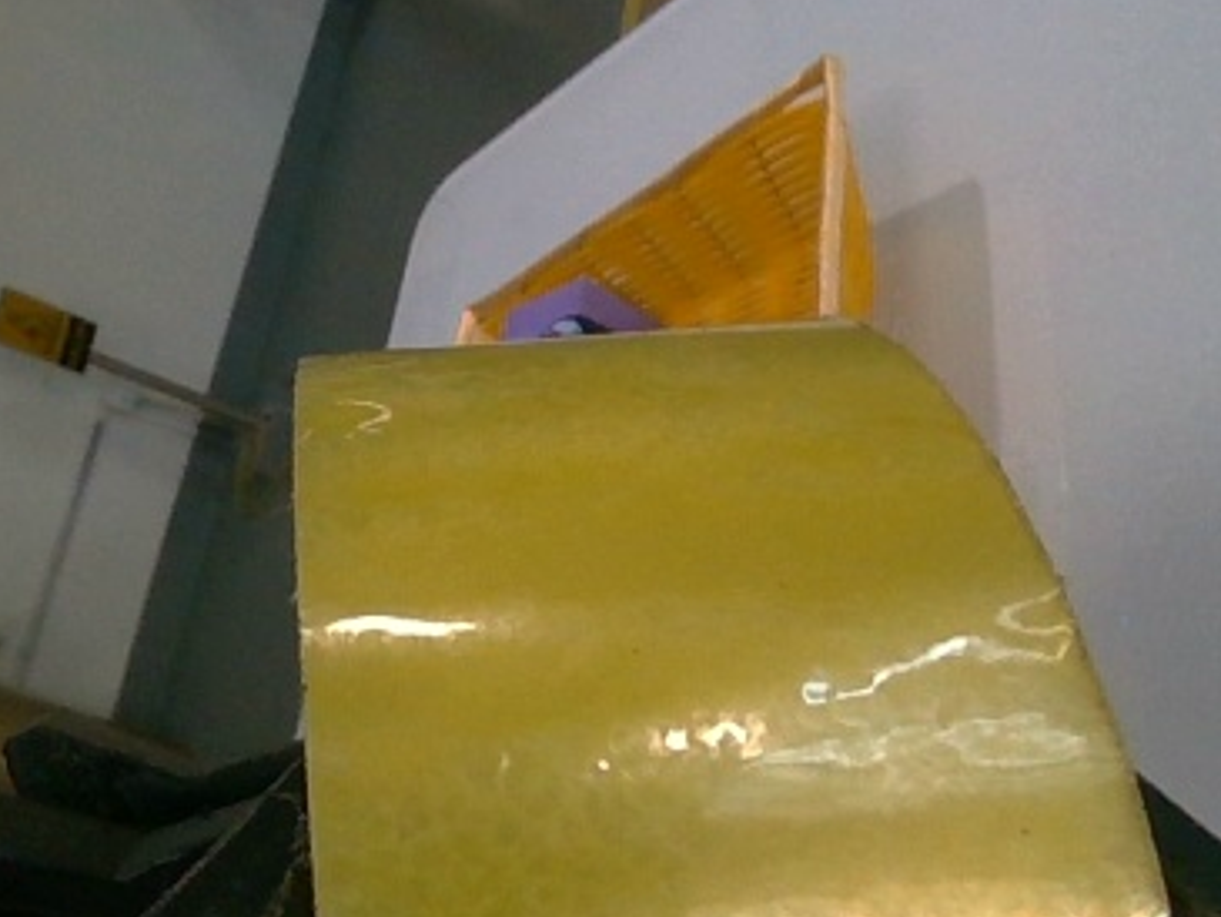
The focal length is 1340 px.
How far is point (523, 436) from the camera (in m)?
0.090
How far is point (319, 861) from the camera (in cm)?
7.4
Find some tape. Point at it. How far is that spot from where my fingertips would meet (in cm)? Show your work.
Where the fingertips would meet: pixel (709, 769), depth ~ 10.0 cm
Tape: pixel (707, 758), depth ~ 7.7 cm
Ahead = object depth - fingertip depth = 7.7 - 10.0 = -2.3 cm
Right of the fingertips ~ -0.2 cm
Down from the fingertips ~ -0.6 cm
Total distance = sqrt(ahead**2 + right**2 + down**2) = sqrt((-2.3)**2 + (-0.2)**2 + (-0.6)**2) = 2.4 cm
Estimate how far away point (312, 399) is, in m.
0.093
